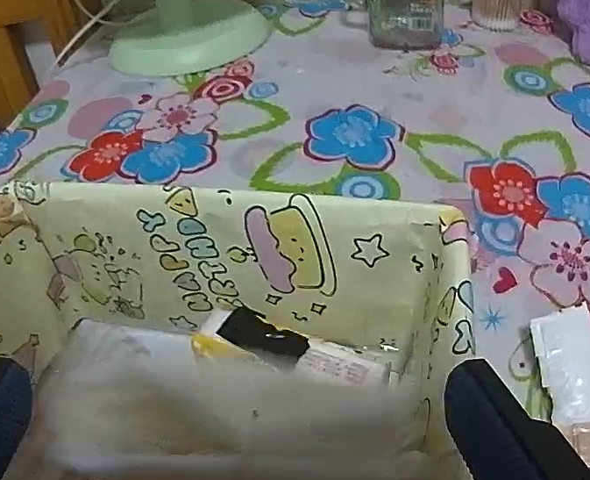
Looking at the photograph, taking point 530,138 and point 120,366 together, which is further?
point 530,138

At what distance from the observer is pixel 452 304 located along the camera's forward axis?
0.16 meters

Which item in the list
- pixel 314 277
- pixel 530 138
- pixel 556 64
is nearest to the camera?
pixel 314 277

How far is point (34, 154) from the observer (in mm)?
414

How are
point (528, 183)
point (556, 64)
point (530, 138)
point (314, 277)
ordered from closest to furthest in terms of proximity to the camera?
1. point (314, 277)
2. point (528, 183)
3. point (530, 138)
4. point (556, 64)

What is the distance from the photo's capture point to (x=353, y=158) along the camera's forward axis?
1.229 ft

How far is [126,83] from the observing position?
48.7 centimetres

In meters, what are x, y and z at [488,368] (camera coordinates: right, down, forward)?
(0.042, 0.028, 0.109)

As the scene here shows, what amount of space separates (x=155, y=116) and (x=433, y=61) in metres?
0.26

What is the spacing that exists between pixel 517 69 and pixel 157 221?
1.288ft

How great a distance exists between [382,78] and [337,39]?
9.5cm

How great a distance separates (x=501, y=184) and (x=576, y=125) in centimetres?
11.5

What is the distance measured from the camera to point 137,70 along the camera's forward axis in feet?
1.63

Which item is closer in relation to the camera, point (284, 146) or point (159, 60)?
point (284, 146)

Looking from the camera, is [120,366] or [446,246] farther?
[120,366]

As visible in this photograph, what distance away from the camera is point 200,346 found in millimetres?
198

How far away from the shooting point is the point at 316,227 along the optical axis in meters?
0.20

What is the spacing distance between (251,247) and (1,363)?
119 millimetres

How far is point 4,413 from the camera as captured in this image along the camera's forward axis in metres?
0.09

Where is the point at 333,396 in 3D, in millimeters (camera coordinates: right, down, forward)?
(14, 54, 181)

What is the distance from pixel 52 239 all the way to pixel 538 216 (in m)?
0.28

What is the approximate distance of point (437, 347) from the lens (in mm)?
166

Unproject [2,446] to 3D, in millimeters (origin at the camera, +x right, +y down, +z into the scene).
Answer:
(-56, 41, 89)
